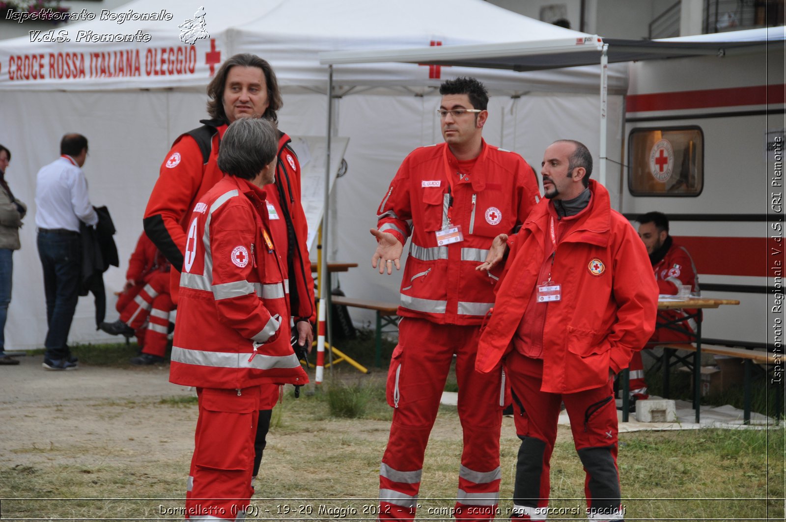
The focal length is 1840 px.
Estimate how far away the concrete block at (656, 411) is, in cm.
1494.5
